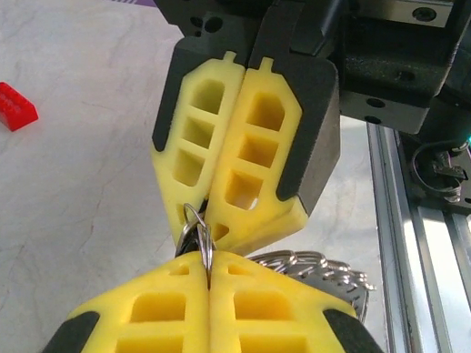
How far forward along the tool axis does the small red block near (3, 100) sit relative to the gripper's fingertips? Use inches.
11.7 in.
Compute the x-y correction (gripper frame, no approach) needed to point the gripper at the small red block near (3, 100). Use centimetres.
Left 22.1 cm; down 6.0 cm.
